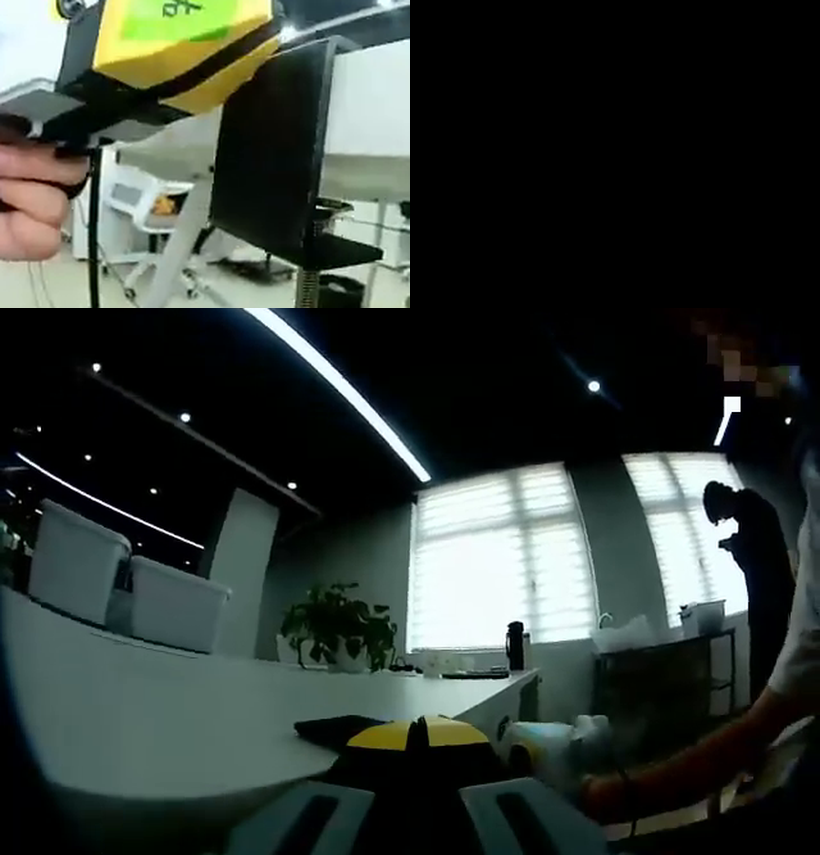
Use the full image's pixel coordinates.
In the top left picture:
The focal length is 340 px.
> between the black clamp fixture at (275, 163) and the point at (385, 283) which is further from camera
point at (385, 283)
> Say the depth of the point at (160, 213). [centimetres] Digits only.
169
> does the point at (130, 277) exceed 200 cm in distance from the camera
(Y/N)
N
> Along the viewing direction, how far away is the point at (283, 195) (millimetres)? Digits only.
77
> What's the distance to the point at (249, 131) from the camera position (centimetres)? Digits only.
9
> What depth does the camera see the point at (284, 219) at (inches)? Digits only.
3
